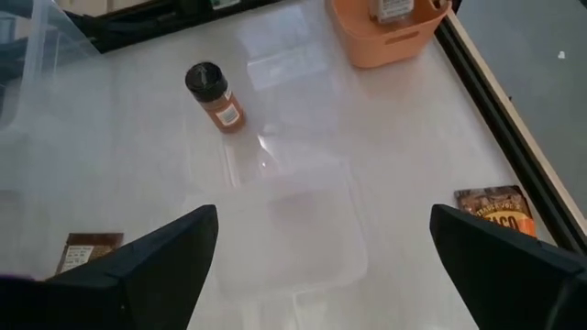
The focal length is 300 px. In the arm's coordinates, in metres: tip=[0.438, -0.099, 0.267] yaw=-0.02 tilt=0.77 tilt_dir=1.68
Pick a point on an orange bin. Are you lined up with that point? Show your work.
Orange bin: pixel (378, 44)
Spot straight below the gripper: (334, 268)
Gap right in the image ~ 0.068 m
Gap up in the image ~ 0.273 m
Image right, in the arm's axes = (cos(yaw), sin(yaw)) = (cos(-0.02), sin(-0.02)) = (1.000, -0.020)
Image up, in the arm's axes = (-sin(yaw), cos(yaw)) = (0.020, 1.000)
Move = gap right * image right + gap up * image up = 0.068 * (1.000, -0.020) + 0.273 * (0.020, 1.000) = (0.073, 0.272) m
Target = tip + move = (0.438, -0.099) + (0.073, 0.272) = (0.511, 0.173) m
Length of the move = sqrt(0.073**2 + 0.272**2) = 0.282 m
Lined up (within 0.02 m)? 0.282 >= 0.02, so no
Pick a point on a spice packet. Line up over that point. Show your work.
Spice packet: pixel (498, 203)
Spot straight below the gripper: (334, 268)
Gap right in the image ~ 0.198 m
Gap up in the image ~ 0.073 m
Image right, in the arm's axes = (cos(yaw), sin(yaw)) = (cos(-0.02), sin(-0.02)) = (1.000, -0.020)
Image up, in the arm's axes = (-sin(yaw), cos(yaw)) = (0.020, 1.000)
Move = gap right * image right + gap up * image up = 0.198 * (1.000, -0.020) + 0.073 * (0.020, 1.000) = (0.199, 0.069) m
Target = tip + move = (0.438, -0.099) + (0.199, 0.069) = (0.637, -0.030) m
Length of the move = sqrt(0.199**2 + 0.069**2) = 0.211 m
Lined up before the move (within 0.02 m)? 0.211 >= 0.02, so no
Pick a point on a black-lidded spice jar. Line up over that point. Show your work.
Black-lidded spice jar: pixel (206, 82)
Spot straight below the gripper: (334, 268)
Gap right in the image ~ -0.140 m
Gap up in the image ~ 0.197 m
Image right, in the arm's axes = (cos(yaw), sin(yaw)) = (cos(-0.02), sin(-0.02)) = (1.000, -0.020)
Image up, in the arm's axes = (-sin(yaw), cos(yaw)) = (0.020, 1.000)
Move = gap right * image right + gap up * image up = -0.140 * (1.000, -0.020) + 0.197 * (0.020, 1.000) = (-0.136, 0.200) m
Target = tip + move = (0.438, -0.099) + (-0.136, 0.200) = (0.302, 0.101) m
Length of the move = sqrt((-0.136)**2 + 0.200**2) = 0.242 m
Lined up before the move (within 0.02 m)? 0.242 >= 0.02, so no
